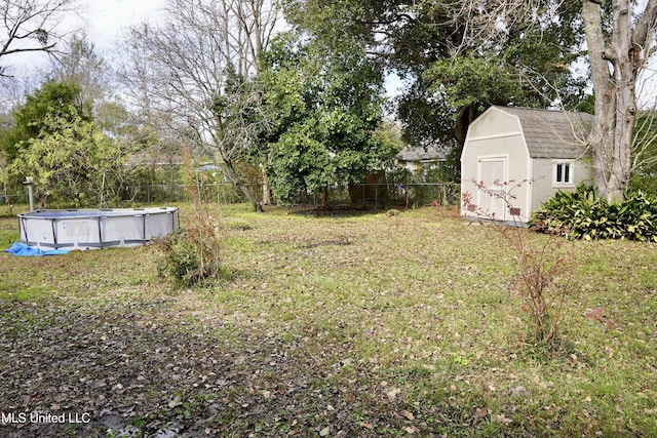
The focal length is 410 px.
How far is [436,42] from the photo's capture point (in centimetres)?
1605

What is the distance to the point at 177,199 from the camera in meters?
23.2

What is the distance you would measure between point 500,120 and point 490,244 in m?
5.57

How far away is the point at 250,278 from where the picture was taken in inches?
282

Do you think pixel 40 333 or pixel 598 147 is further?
pixel 598 147

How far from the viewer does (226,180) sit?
21.3 metres

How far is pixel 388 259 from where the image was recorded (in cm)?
860

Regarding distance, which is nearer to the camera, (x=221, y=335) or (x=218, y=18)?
(x=221, y=335)

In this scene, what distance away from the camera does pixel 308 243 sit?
34.9 ft

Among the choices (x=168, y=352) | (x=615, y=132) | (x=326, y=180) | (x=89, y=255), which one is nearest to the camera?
(x=168, y=352)

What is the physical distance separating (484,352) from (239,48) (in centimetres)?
1971

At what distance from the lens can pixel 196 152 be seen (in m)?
17.7

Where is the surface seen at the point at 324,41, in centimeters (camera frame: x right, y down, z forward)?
(-14, -669, 1538)

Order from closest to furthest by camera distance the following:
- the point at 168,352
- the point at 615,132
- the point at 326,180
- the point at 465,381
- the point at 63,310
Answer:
1. the point at 465,381
2. the point at 168,352
3. the point at 63,310
4. the point at 615,132
5. the point at 326,180

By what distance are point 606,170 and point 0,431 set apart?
13.6 m

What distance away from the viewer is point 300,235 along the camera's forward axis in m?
12.1

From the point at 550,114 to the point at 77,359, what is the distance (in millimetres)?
14533

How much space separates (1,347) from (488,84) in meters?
14.6

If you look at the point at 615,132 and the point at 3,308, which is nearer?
the point at 3,308

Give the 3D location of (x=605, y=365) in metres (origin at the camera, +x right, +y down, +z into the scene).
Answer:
(2.61, 1.39, 3.86)

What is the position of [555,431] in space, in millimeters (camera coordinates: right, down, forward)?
(1628, 1521, 2926)

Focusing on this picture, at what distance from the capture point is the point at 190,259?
666 cm

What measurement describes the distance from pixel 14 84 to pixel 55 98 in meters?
13.6
